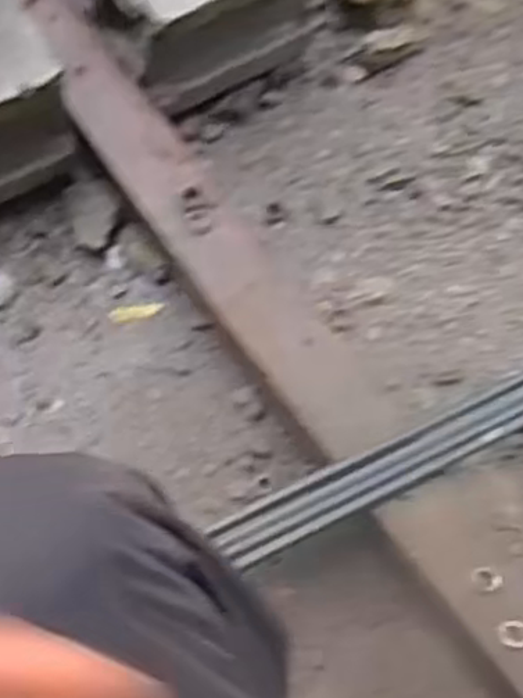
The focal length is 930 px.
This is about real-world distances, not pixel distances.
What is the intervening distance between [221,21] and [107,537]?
763mm

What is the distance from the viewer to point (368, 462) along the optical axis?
746mm

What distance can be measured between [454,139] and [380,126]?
0.08 m

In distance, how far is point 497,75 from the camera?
1.05 metres

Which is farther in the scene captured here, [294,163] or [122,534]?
[294,163]

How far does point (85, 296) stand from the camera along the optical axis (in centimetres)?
92.6

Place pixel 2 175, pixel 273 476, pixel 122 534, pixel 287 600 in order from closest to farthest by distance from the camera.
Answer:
pixel 122 534, pixel 287 600, pixel 273 476, pixel 2 175

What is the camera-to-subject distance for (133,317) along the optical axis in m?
0.92

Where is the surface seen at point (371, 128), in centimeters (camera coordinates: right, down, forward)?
(11.4, -23.1, 101.8)

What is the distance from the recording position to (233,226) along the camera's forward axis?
901mm

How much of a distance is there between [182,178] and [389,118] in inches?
10.16

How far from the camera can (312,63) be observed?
1046 millimetres

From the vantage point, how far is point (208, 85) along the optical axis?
0.99m

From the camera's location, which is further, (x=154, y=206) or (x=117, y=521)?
(x=154, y=206)

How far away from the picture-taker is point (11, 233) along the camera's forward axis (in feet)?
3.10

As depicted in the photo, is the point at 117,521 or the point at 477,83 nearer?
the point at 117,521

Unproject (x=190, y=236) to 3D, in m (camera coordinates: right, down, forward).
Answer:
(-0.067, -0.103, 0.874)

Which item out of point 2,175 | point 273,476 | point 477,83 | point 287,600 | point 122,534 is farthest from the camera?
point 477,83

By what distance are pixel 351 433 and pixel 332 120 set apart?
1.322ft

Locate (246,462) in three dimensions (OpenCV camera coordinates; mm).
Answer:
(-14, 104, 844)

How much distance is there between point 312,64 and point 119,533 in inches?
33.67

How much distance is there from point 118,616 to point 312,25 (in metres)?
0.88

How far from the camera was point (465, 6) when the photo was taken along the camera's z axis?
1086 millimetres
